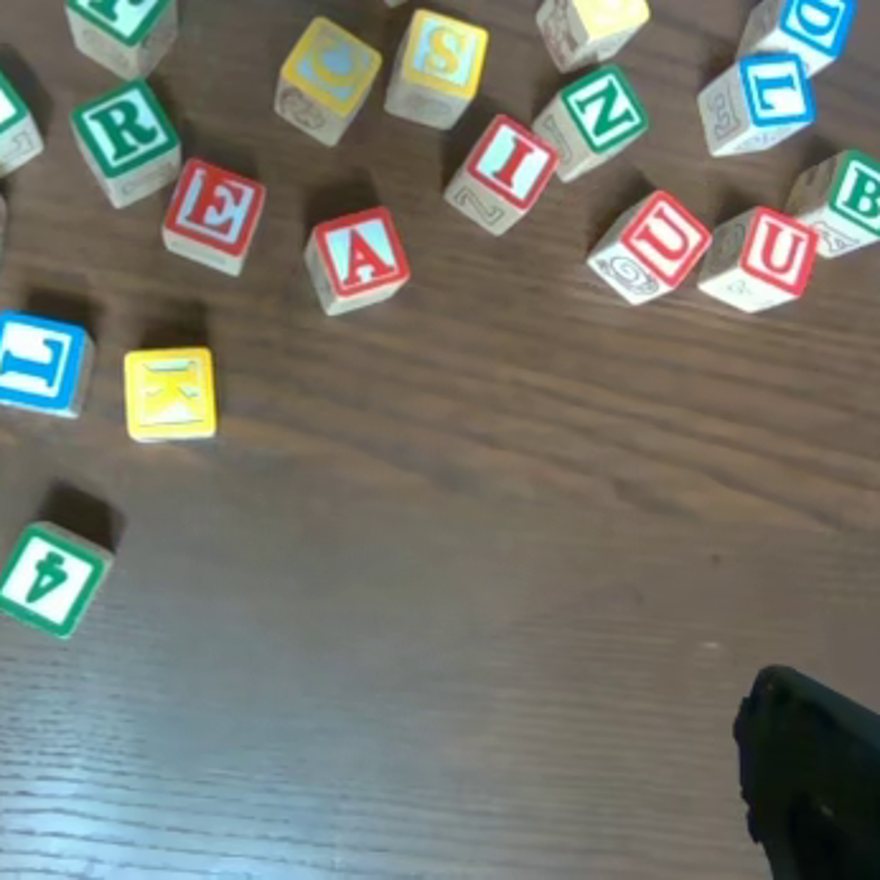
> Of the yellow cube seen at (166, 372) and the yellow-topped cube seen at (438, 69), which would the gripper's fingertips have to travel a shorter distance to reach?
the yellow cube
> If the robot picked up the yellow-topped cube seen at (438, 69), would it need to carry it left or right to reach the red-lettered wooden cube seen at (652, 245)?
right
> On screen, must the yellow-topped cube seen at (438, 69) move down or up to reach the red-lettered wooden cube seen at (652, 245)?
down
